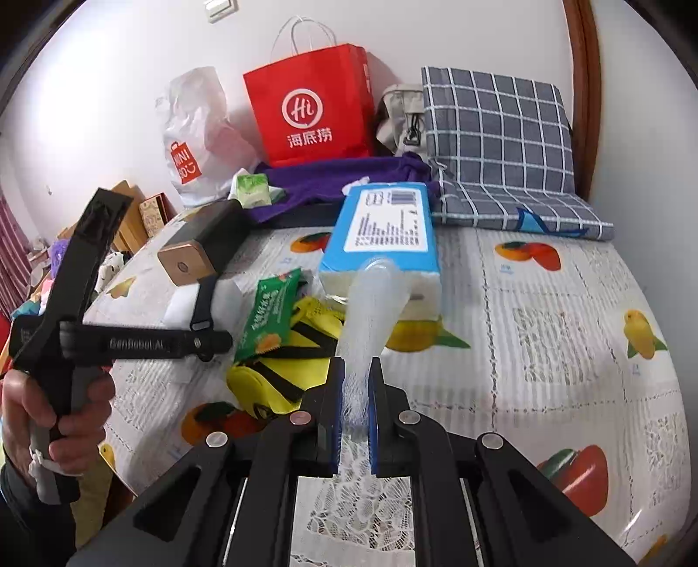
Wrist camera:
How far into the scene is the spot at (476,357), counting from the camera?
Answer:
Roughly 18.2 centimeters.
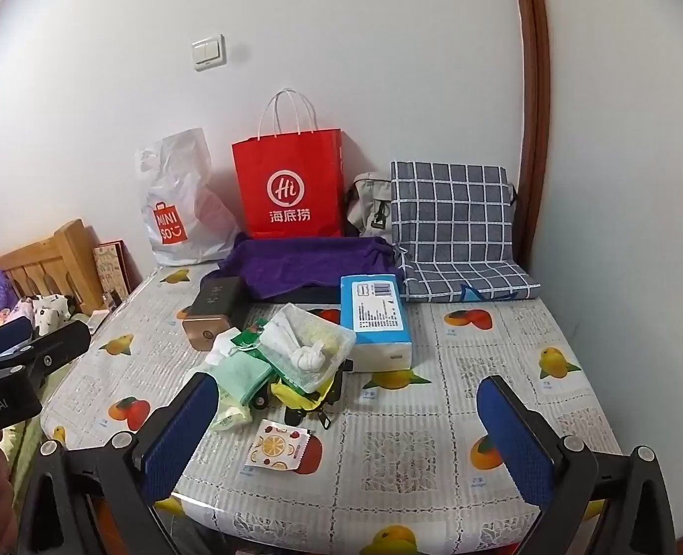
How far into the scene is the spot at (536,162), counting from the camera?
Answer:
Roughly 62.3 centimeters.
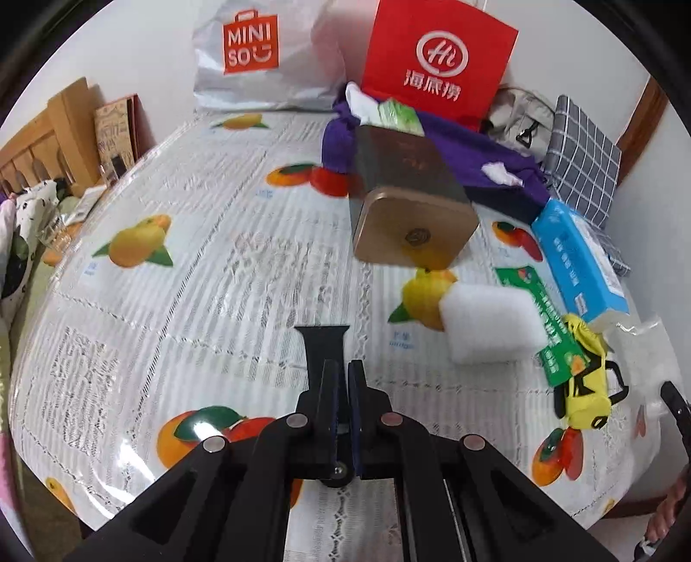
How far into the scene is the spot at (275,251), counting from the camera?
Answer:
Roughly 18.7 centimeters.
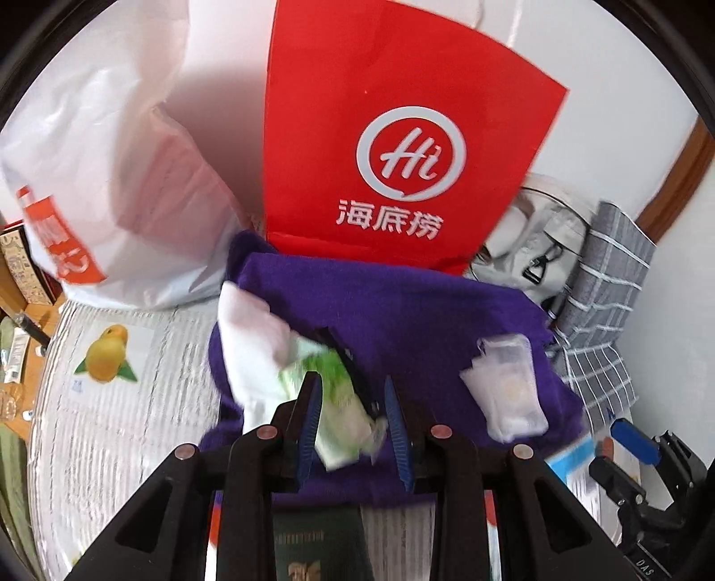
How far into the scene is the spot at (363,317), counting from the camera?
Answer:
Roughly 27.2 centimeters.
